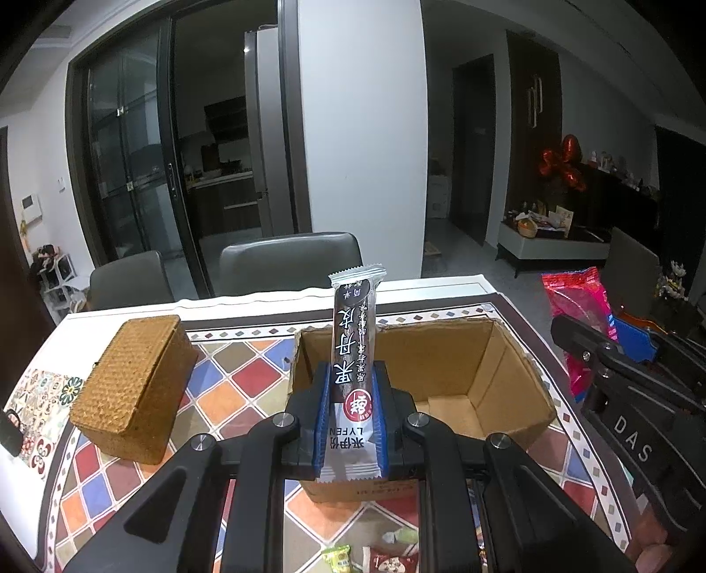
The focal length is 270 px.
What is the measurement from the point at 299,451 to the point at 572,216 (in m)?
2.853

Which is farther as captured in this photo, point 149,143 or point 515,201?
point 515,201

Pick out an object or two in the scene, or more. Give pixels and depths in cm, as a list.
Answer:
- open cardboard box (508, 375): 26.1 cm
- chequered tablecloth (234, 379): 41.9 cm

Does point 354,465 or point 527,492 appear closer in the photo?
point 527,492

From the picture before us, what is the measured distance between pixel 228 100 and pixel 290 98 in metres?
2.409

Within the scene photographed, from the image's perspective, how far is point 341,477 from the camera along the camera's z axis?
91mm

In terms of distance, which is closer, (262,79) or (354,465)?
(354,465)

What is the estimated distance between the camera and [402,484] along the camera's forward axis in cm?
21.0

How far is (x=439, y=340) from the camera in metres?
0.300

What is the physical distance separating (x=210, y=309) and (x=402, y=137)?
1.122m

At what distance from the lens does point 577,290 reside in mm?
112

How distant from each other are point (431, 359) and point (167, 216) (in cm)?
167.3

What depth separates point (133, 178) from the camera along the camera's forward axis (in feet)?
3.652

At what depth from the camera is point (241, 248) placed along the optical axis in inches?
25.56

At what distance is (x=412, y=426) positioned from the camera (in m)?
0.072

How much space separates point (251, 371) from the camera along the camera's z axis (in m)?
0.436

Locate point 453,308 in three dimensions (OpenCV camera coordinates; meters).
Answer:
(0.227, 0.019, 0.563)

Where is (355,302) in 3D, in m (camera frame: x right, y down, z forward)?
(0.003, 0.001, 0.132)
